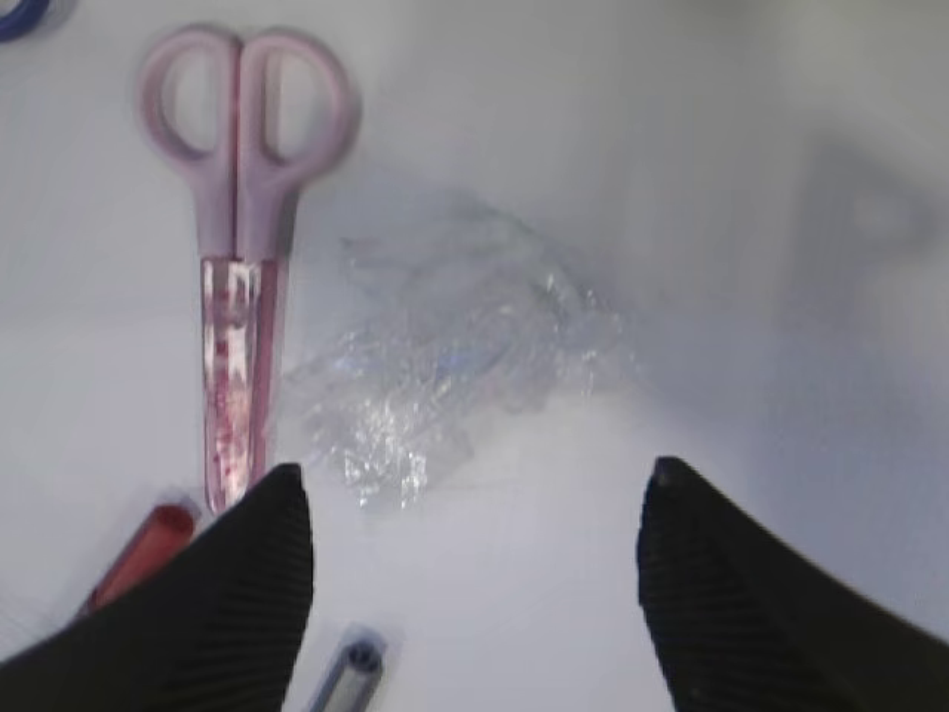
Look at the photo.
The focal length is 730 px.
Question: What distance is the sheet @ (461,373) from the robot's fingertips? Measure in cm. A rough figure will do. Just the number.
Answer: 7

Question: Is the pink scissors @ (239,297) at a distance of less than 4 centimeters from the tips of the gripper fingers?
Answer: no

